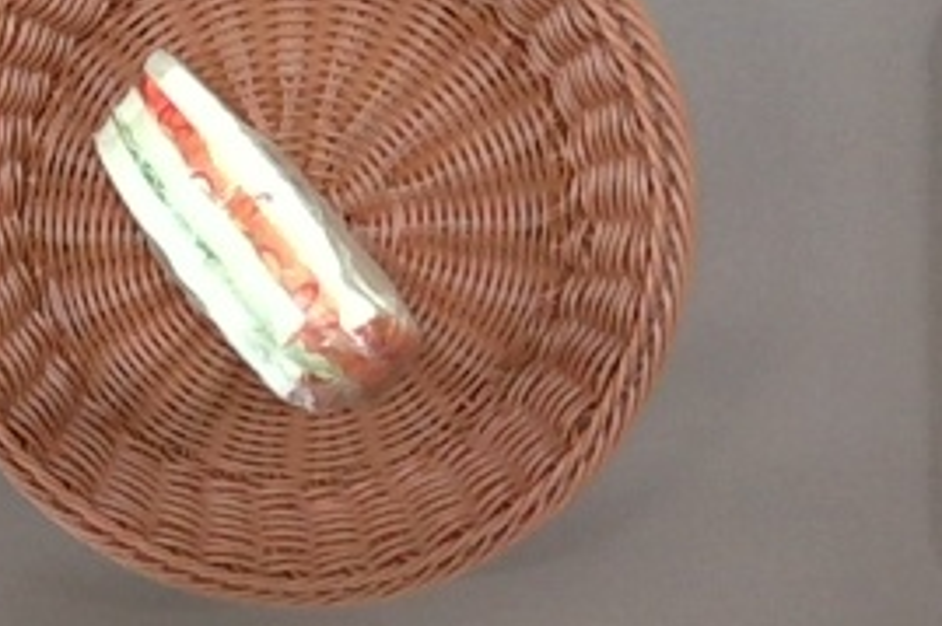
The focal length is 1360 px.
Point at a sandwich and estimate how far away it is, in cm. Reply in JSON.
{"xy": [250, 236], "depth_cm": 46.3}
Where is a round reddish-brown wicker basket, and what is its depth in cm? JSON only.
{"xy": [565, 400], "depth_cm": 54.0}
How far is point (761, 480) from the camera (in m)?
0.588
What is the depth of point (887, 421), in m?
0.579
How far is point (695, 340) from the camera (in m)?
0.570
